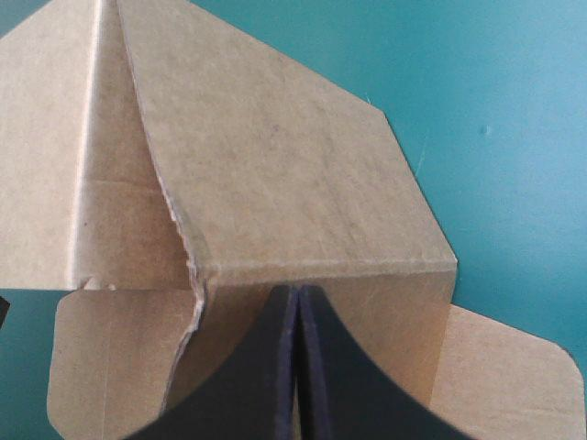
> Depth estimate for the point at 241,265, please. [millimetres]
111
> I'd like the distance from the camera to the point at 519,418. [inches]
8.5
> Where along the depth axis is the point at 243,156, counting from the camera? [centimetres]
13.8
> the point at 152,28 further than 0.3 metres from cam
No
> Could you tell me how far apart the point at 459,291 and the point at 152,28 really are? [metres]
0.193
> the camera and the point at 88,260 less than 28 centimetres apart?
Yes
